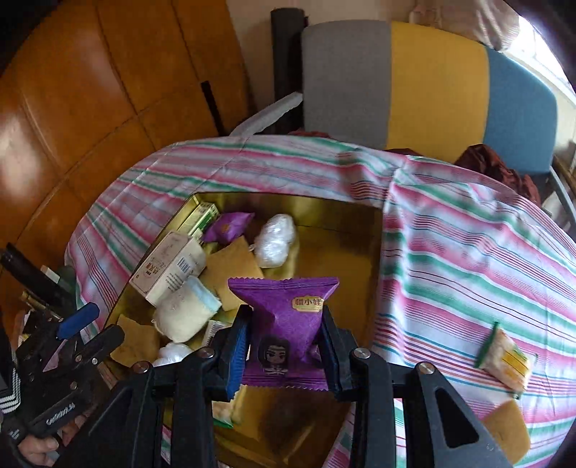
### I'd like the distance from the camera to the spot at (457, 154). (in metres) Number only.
0.579

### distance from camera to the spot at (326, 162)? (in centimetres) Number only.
38.7

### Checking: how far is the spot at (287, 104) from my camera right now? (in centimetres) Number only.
73.7

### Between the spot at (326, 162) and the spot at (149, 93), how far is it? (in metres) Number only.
0.868

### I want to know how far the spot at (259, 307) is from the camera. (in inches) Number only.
3.9

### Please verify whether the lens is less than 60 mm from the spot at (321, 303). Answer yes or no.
no

